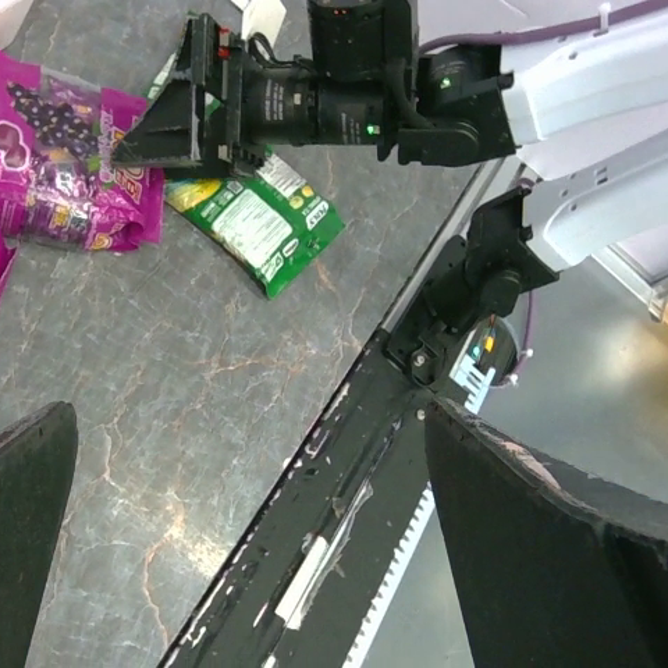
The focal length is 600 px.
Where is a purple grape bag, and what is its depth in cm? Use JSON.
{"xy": [35, 128], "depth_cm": 45.3}
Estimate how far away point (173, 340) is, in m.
0.504
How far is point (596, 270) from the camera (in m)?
0.771
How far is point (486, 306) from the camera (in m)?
0.548
